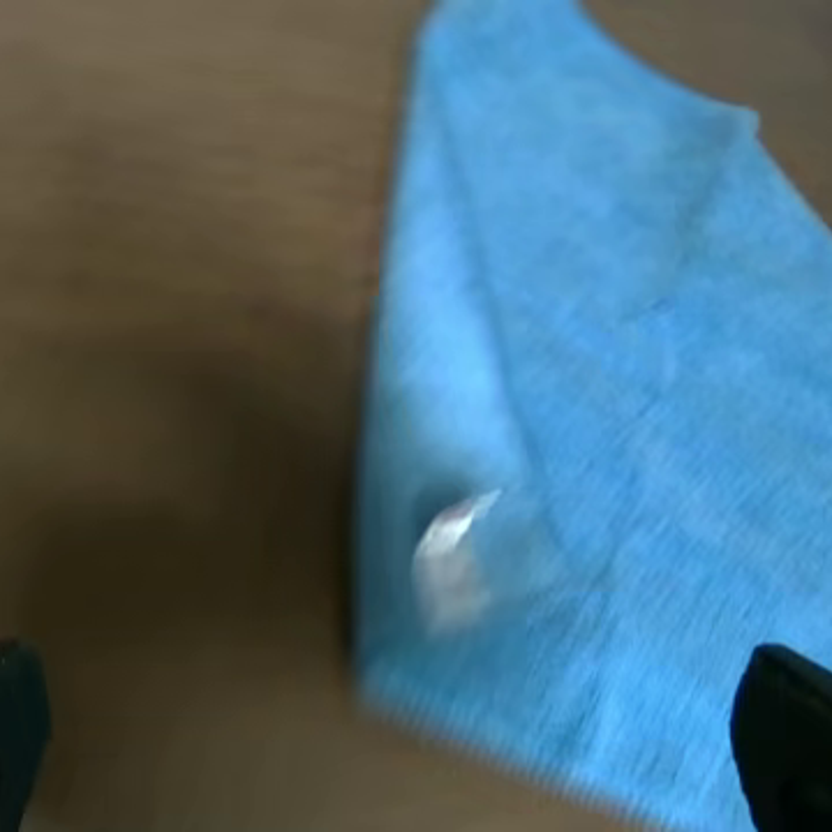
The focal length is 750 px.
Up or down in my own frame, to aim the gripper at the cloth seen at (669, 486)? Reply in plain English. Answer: The gripper should go down.
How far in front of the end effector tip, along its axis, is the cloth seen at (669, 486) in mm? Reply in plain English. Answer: Around 155 millimetres forward.
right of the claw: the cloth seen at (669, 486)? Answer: yes
